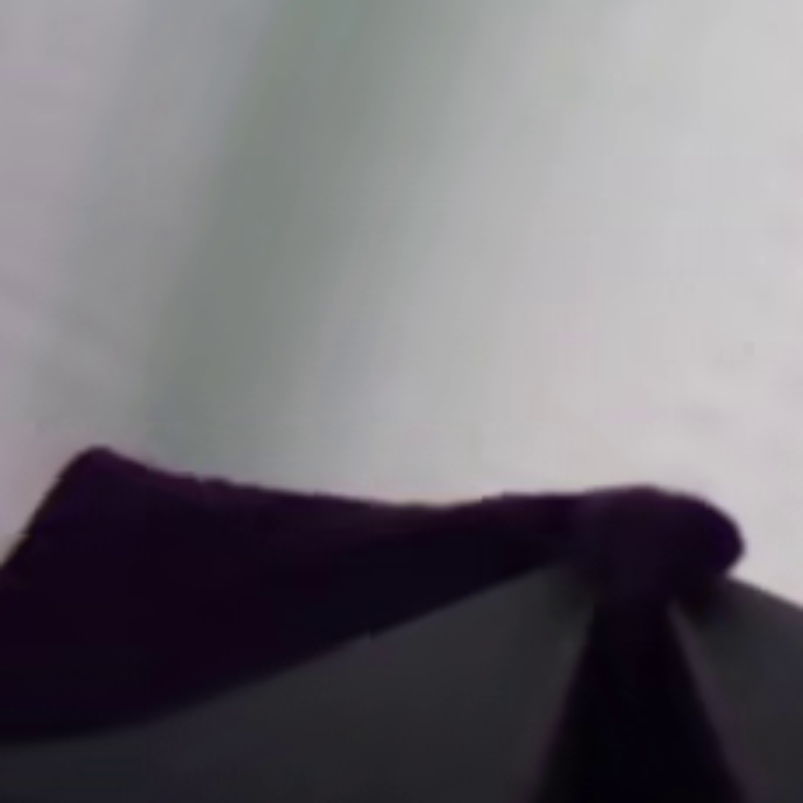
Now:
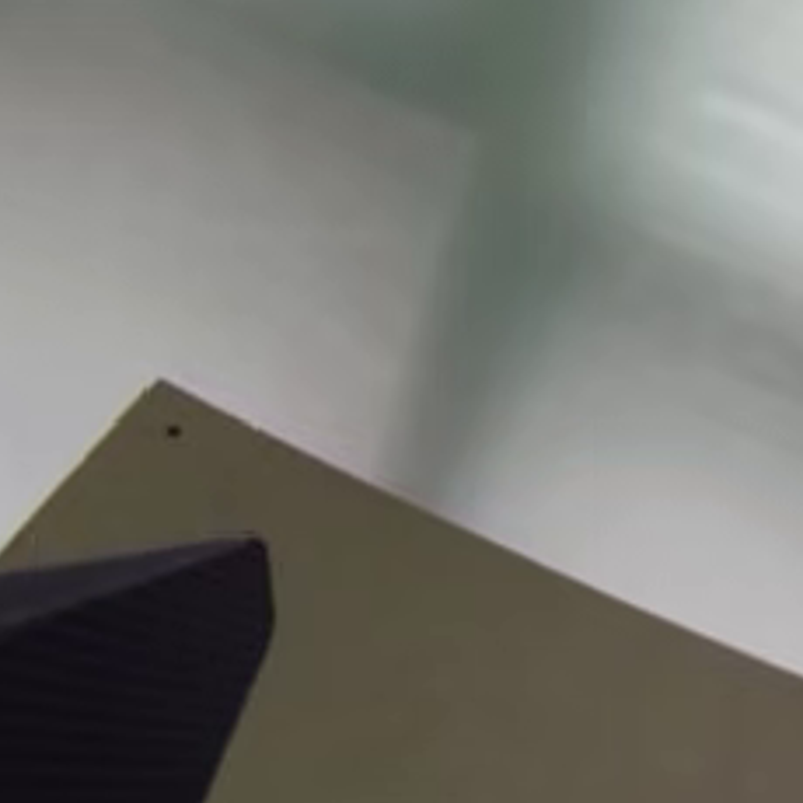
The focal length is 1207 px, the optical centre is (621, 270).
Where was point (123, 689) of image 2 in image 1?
on the gripper
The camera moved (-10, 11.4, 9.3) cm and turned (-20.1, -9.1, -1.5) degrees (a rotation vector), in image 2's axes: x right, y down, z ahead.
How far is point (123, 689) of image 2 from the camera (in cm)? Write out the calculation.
In image 1: it moves with the camera, so can't triangulate
Estimated depth: about 7.8 cm
